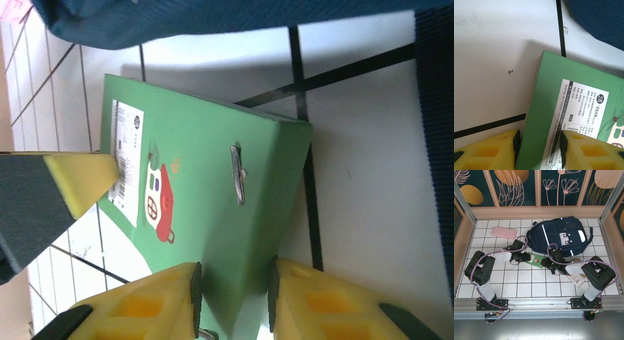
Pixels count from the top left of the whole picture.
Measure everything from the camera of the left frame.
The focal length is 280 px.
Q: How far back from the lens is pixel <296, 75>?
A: 9.2 cm.
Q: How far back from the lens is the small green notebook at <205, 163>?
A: 9.3 cm.
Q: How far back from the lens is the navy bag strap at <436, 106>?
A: 6.4 cm.
